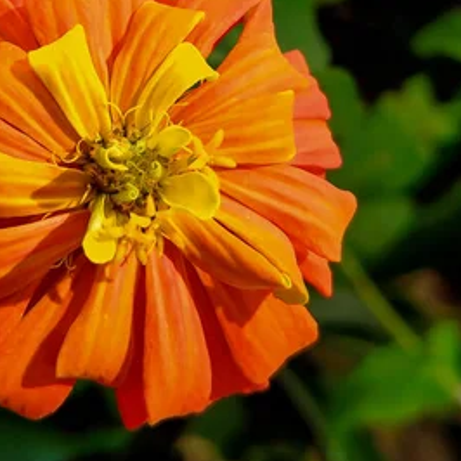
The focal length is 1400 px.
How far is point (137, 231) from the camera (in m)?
0.183
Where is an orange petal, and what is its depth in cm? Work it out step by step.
Pixel: (174, 344)
Edge pixels: (165, 253), (179, 416)
Size in the image = sqrt((179 - 165)^2 + (416 - 253)^2) = 164 px
Real size: about 2.1 cm
Depth = focal length * real size / size in the image = 1400 * 2.1 / 164 = 17.9 cm
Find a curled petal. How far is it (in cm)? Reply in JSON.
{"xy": [9, 253], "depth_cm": 17.7}
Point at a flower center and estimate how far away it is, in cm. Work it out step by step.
Pixel: (142, 188)
Edge pixels: (84, 246), (194, 137)
Size in the image = sqrt((194 - 84)^2 + (246 - 137)^2) = 155 px
Real size: about 2.1 cm
Depth = focal length * real size / size in the image = 1400 * 2.1 / 155 = 19.0 cm
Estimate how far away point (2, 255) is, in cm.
17.6
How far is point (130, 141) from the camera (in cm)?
19.0
